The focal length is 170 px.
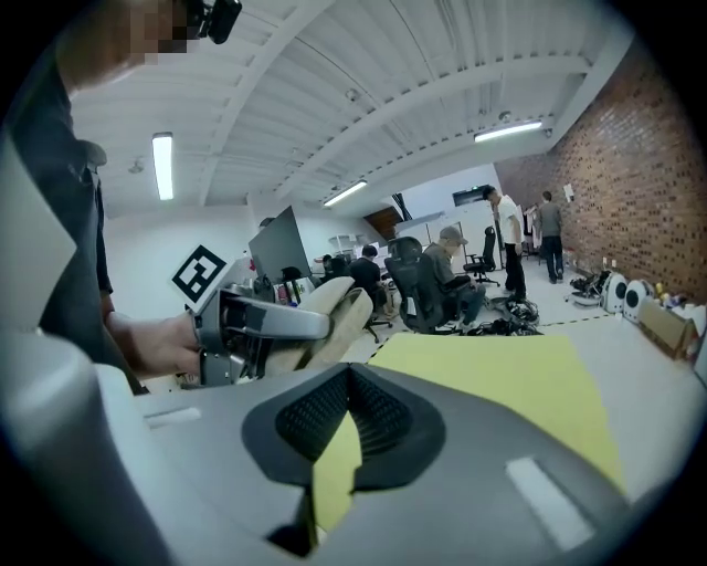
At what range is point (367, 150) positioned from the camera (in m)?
2.575

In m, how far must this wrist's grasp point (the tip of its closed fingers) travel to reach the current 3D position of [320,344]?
0.051

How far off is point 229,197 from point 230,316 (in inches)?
154.14

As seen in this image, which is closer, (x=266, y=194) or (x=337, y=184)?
(x=266, y=194)

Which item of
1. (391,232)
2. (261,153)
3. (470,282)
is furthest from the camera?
(391,232)

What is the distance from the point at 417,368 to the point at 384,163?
3.880 m

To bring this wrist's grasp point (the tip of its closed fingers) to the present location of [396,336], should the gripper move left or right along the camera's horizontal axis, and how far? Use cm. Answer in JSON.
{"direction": "right", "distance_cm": 17.8}

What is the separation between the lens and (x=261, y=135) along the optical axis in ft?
5.214

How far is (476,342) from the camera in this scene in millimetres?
437

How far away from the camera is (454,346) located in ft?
1.500

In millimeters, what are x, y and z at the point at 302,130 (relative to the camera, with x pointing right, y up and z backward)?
(-689, 2027, -1758)

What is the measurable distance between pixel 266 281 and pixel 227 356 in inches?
69.52

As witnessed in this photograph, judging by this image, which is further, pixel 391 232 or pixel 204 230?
pixel 391 232

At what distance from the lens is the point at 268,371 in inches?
5.74

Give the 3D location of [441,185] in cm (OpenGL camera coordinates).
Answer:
(357.8, 385.8, -575.3)

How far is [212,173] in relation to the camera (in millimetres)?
1616

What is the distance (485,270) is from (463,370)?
3.074 meters

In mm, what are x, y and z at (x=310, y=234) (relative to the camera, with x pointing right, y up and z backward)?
(-1019, 1102, -3895)

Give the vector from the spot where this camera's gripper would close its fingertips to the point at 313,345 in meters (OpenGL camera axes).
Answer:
(-0.030, -0.008, -0.042)

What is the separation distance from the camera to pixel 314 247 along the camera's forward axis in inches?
154.00

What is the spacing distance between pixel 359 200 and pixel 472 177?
5.343 m

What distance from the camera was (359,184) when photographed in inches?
117.88

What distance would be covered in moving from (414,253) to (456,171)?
3.230m

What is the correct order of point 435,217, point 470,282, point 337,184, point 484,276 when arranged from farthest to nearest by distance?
point 435,217 → point 337,184 → point 484,276 → point 470,282

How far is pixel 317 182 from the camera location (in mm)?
3347

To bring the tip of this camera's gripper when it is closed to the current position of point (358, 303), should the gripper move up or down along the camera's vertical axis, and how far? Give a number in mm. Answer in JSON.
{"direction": "up", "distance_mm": 27}

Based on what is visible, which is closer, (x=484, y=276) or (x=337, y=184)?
(x=484, y=276)
